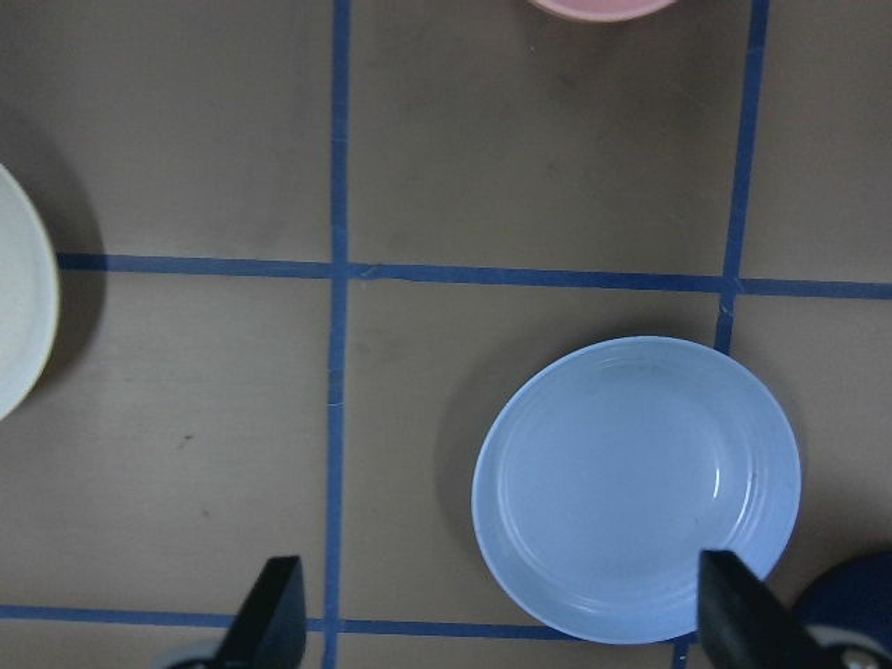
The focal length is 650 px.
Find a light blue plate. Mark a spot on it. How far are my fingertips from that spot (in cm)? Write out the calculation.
Where the fingertips would meet: pixel (496, 567), depth ~ 16.0 cm
Light blue plate: pixel (643, 453), depth ~ 41.4 cm
Ahead = object depth - fingertip depth = 41.4 - 16.0 = 25.4 cm
Right of the fingertips ~ 11.2 cm
Down from the fingertips ~ 1.8 cm
Distance = sqrt(ahead**2 + right**2 + down**2) = sqrt(25.4**2 + 11.2**2 + 1.8**2) = 27.8 cm
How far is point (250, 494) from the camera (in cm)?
42.0
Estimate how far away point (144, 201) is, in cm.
38.8
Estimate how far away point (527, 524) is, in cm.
42.1
